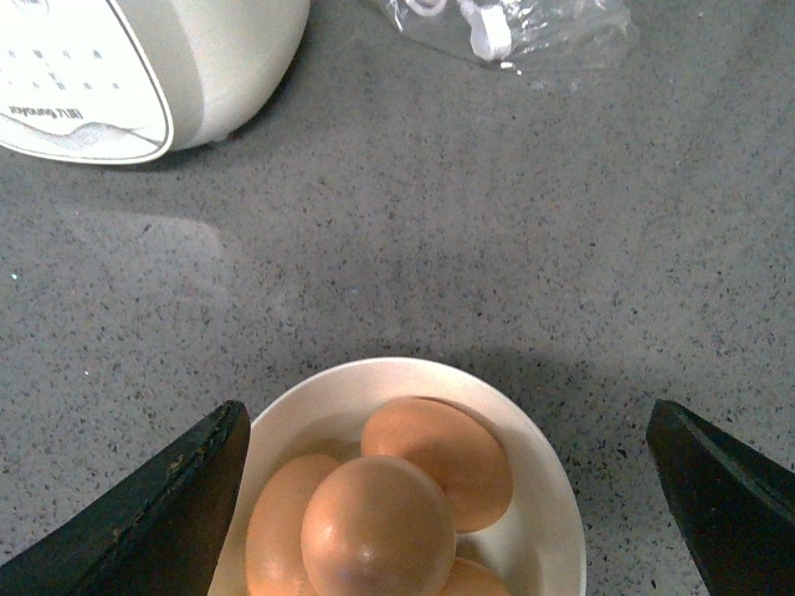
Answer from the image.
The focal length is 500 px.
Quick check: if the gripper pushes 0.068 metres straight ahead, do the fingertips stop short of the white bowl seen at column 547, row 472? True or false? False.
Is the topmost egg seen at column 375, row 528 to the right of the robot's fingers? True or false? False.
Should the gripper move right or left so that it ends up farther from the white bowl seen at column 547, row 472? Left.
